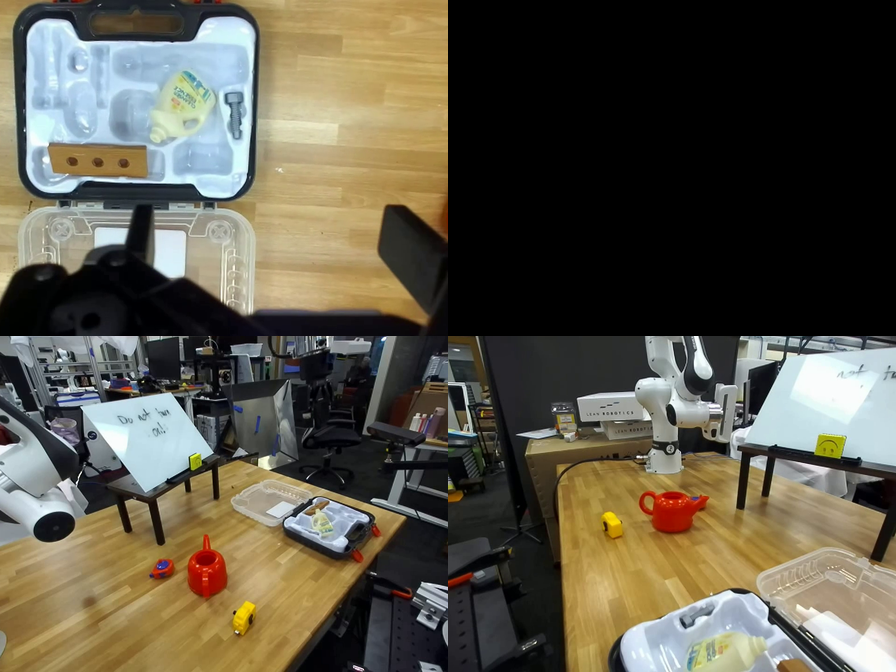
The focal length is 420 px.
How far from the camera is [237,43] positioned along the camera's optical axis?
47.6cm

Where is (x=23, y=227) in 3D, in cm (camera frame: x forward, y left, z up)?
(51.4, 25.6, -7.7)

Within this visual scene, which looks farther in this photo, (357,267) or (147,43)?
(357,267)

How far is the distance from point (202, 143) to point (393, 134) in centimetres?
25.1

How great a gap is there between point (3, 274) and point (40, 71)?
287 millimetres

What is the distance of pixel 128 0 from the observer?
0.46 m

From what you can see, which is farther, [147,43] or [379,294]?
[379,294]

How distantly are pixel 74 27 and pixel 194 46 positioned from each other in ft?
0.45

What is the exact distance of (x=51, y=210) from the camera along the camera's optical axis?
516 mm

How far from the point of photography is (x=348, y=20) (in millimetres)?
533

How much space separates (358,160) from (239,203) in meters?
0.16

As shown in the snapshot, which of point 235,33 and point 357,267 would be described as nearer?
point 235,33

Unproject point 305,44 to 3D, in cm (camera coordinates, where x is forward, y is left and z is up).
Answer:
(53.4, -10.2, 15.5)

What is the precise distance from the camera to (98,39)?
1.498ft

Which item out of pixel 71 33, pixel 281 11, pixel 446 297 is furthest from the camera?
pixel 281 11

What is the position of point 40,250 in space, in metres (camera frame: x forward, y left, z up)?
(0.534, 0.243, -0.110)

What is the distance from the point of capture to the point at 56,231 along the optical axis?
0.54m

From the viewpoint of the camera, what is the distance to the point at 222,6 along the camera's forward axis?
47.3 cm

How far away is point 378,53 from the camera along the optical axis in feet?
1.77

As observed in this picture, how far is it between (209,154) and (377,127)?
224mm

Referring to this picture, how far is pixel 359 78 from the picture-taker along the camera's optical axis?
54.4 cm

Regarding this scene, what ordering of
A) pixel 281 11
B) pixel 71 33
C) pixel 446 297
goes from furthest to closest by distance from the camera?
pixel 281 11
pixel 71 33
pixel 446 297

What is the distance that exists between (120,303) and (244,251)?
454 mm
